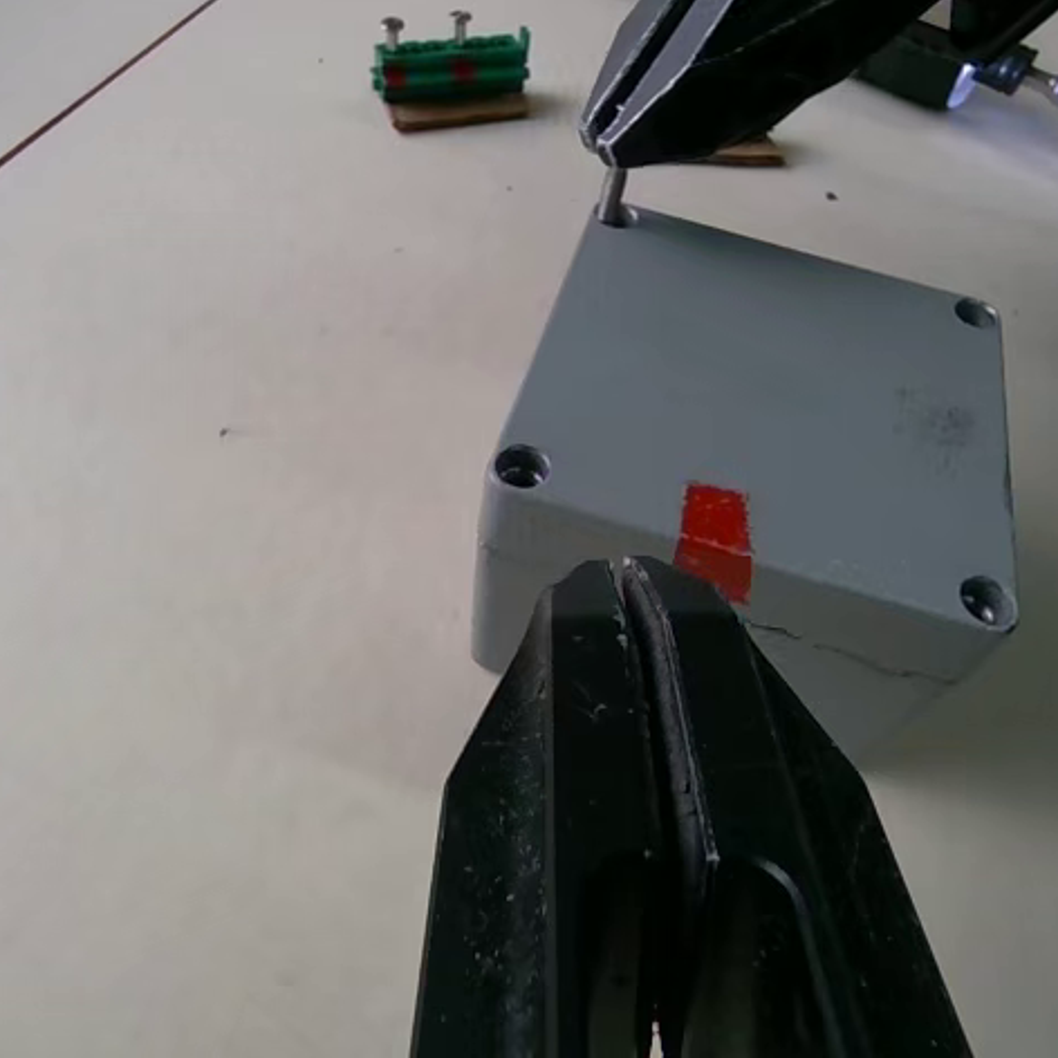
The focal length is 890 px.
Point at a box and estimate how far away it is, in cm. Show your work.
Location: (760, 465)
Edges: (505, 426), (1015, 546)
Size in pixels = sqrt((1015 - 505)^2 + (546 - 426)^2) = 524 px
Physical size: about 7.7 cm
Depth = focal length * physical size / size in pixels = 890 * 7.7 / 524 = 13.1 cm
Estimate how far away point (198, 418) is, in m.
0.196
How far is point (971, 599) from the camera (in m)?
0.125
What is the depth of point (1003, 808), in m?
0.167
